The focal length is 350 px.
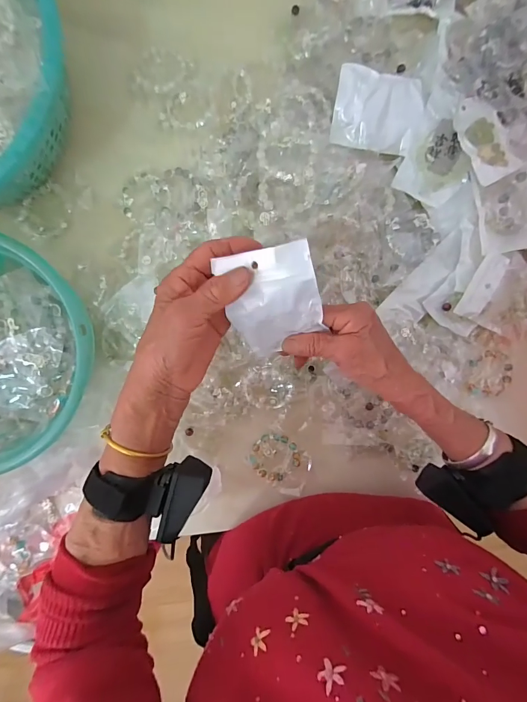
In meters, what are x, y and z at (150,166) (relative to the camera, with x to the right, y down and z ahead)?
(-0.134, -0.217, 0.407)

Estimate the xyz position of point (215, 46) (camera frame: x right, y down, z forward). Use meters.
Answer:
(-0.057, -0.356, 0.403)

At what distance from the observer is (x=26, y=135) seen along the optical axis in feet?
0.995

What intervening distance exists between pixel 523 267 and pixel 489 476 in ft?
0.798

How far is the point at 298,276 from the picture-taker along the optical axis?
0.820 ft

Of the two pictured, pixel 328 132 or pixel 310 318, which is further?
pixel 328 132

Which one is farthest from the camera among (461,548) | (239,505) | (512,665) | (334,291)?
(239,505)

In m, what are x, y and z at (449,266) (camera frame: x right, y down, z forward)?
(0.214, -0.098, 0.399)

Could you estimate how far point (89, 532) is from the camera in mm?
261

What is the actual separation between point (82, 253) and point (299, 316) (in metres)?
0.289

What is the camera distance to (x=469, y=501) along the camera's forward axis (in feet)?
1.013

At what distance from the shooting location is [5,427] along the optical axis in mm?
376

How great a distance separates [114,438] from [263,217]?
0.260 m

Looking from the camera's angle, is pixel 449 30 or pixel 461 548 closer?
pixel 461 548

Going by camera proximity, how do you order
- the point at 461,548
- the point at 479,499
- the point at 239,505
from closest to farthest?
the point at 461,548 < the point at 479,499 < the point at 239,505

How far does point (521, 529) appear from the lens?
0.956 ft

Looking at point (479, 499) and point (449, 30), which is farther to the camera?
point (449, 30)

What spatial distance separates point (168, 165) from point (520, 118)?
0.410 meters

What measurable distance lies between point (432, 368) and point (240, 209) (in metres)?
0.288

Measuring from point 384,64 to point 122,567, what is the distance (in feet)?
1.868

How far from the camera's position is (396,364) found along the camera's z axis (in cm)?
29.3

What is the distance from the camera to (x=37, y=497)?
0.404m

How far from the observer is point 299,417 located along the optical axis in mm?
427
